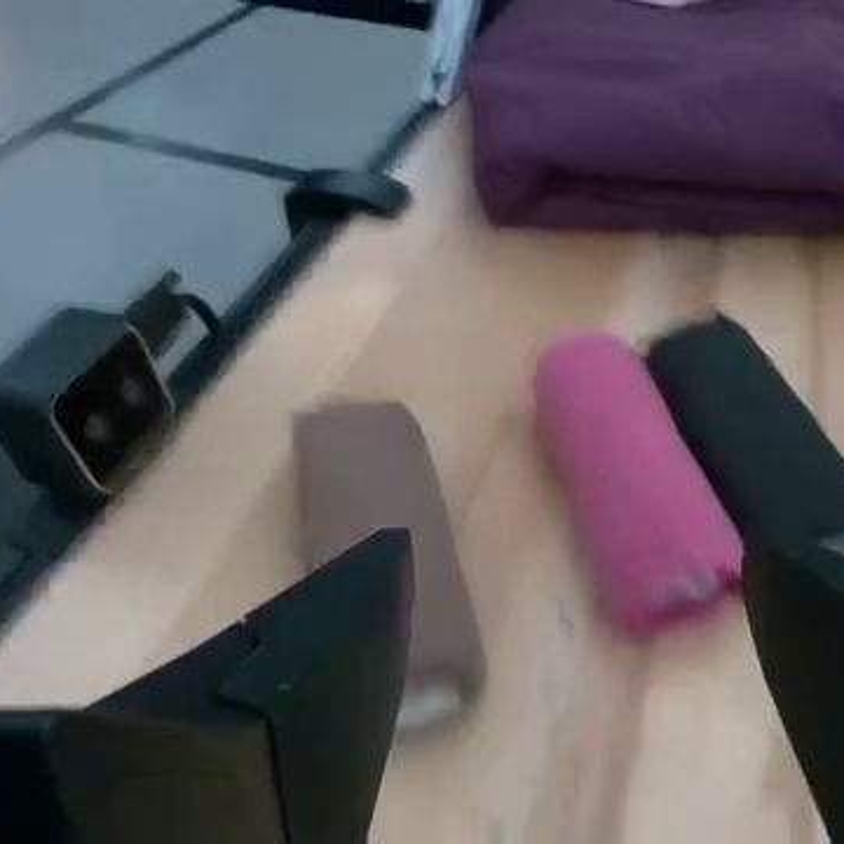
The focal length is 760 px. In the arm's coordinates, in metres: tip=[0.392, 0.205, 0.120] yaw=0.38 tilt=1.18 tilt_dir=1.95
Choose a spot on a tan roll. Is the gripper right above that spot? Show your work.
Tan roll: at (371, 481)
Where the gripper would land: (539, 842)
Offset right in the picture ≈ -0.049 m
Offset up in the picture ≈ 0.087 m
Picture right, in the arm's axes = (cos(yaw), sin(yaw)) = (cos(0.38), sin(0.38)) = (0.929, 0.371)
Picture up, in the arm's axes = (-sin(yaw), cos(yaw)) = (-0.371, 0.929)
Move = offset right * picture right + offset up * picture up = -0.049 * (0.929, 0.371) + 0.087 * (-0.371, 0.929) = (-0.078, 0.063) m
New position = tip + move = (0.392, 0.205) + (-0.078, 0.063) = (0.314, 0.268) m
Distance to move = sqrt((-0.078)^2 + 0.063^2) = 0.100 m
Lined up (within 0.02 m)? 0.100 >= 0.02, so no
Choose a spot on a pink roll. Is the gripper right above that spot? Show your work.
Pink roll: at (634, 479)
Where the gripper would land: (539, 842)
Offset right in the picture ≈ 0.029 m
Offset up in the picture ≈ 0.090 m
Picture right, in the arm's axes = (cos(yaw), sin(yaw)) = (cos(0.38), sin(0.38)) = (0.929, 0.371)
Picture up, in the arm's axes = (-sin(yaw), cos(yaw)) = (-0.371, 0.929)
Move = offset right * picture right + offset up * picture up = 0.029 * (0.929, 0.371) + 0.090 * (-0.371, 0.929) = (-0.006, 0.094) m
New position = tip + move = (0.392, 0.205) + (-0.006, 0.094) = (0.386, 0.299) m
Distance to move = sqrt((-0.006)^2 + 0.094^2) = 0.094 m
Lined up (within 0.02 m)? 0.094 >= 0.02, so no
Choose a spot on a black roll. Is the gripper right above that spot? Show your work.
Black roll: at (758, 434)
Where the gripper would land: (539, 842)
Offset right in the picture ≈ 0.073 m
Offset up in the picture ≈ 0.112 m
Picture right, in the arm's axes = (cos(yaw), sin(yaw)) = (cos(0.38), sin(0.38)) = (0.929, 0.371)
Picture up, in the arm's axes = (-sin(yaw), cos(yaw)) = (-0.371, 0.929)
Move = offset right * picture right + offset up * picture up = 0.073 * (0.929, 0.371) + 0.112 * (-0.371, 0.929) = (0.026, 0.131) m
New position = tip + move = (0.392, 0.205) + (0.026, 0.131) = (0.418, 0.336) m
Distance to move = sqrt(0.026^2 + 0.131^2) = 0.134 m
Lined up (within 0.02 m)? 0.134 >= 0.02, so no
